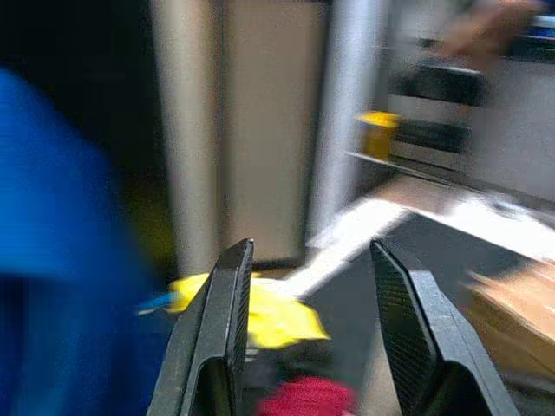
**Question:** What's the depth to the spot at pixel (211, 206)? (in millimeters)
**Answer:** About 981 millimeters.

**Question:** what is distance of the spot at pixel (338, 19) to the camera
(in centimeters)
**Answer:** About 90.3 centimeters.

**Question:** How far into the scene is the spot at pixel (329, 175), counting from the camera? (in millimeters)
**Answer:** About 1117 millimeters.

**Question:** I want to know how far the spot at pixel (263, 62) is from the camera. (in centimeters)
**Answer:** About 87.5 centimeters.

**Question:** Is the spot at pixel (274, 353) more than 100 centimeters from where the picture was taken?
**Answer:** No.

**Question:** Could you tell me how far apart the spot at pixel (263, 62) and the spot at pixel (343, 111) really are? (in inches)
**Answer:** About 11.7 inches.

